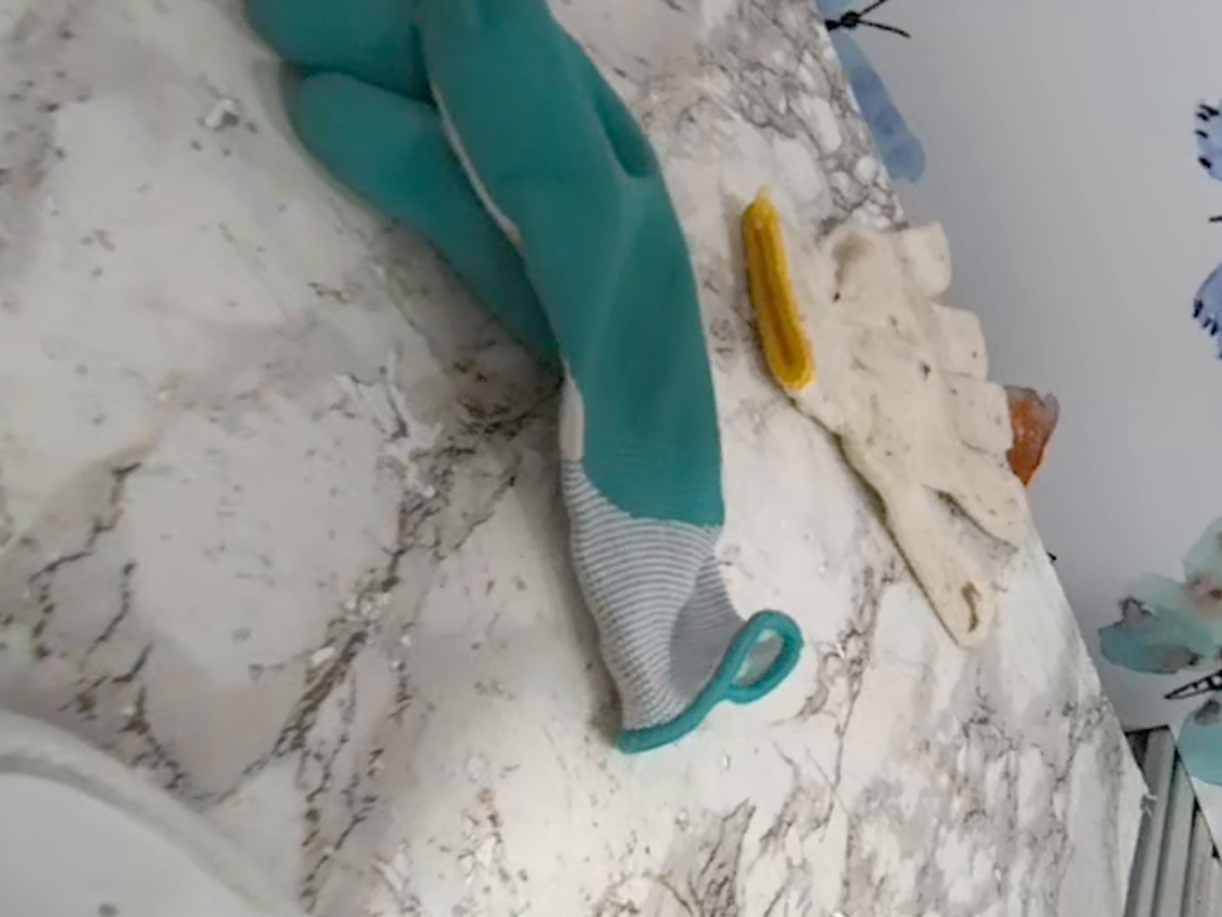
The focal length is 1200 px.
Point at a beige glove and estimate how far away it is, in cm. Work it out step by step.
Location: (904, 394)
Edge pixels: (836, 231), (991, 624)
Size in pixels = sqrt((991 - 836)^2 + (624 - 231)^2) = 422 px
Real size ≈ 15.1 cm
Depth = focal length * real size / size in pixels = 1200 * 15.1 / 422 = 42.9 cm
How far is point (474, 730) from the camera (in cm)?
25.1
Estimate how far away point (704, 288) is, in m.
0.373
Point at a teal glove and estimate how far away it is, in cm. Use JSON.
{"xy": [452, 102], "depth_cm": 24.7}
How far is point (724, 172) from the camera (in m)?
0.400
